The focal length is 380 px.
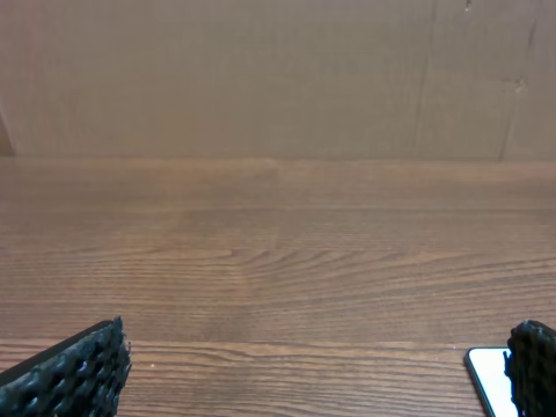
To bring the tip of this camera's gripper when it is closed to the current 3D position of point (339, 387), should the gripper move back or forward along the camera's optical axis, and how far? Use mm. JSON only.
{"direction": "forward", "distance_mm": 169}

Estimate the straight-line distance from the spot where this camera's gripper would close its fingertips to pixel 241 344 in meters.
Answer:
0.223

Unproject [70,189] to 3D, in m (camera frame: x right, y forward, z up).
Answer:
(-0.293, 0.554, 0.027)

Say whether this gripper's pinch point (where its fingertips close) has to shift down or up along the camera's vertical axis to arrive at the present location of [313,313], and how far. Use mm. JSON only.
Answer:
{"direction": "down", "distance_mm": 58}

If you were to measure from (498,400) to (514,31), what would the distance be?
50.3 cm

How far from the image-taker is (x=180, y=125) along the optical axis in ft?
2.024

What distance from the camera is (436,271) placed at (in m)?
0.365

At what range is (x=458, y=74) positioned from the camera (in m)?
0.541

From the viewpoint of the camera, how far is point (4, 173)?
2.001ft

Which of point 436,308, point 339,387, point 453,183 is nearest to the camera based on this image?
point 339,387

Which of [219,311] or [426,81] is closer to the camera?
[219,311]

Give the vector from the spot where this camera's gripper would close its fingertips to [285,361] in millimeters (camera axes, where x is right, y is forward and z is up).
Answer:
(0, 191, -83)

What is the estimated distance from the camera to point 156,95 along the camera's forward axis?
1.965 ft

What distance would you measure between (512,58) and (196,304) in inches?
21.54

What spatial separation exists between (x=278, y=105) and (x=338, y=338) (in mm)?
394

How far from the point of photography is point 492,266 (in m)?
0.365

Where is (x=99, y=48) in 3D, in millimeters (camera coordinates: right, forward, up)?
(-264, 575, 238)

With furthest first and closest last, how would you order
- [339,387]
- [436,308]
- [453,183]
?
1. [453,183]
2. [436,308]
3. [339,387]

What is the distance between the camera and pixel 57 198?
20.90 inches

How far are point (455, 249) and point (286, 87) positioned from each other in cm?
34.2

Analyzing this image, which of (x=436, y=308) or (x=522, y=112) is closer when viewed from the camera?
(x=436, y=308)

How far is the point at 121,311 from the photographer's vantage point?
34.2cm

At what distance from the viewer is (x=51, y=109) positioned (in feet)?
2.054

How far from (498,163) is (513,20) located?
8.22 inches

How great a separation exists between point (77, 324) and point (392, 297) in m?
0.275

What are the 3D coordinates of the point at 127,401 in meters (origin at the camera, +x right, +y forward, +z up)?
(-0.103, 0.267, -0.133)

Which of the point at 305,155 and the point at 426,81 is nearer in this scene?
the point at 426,81
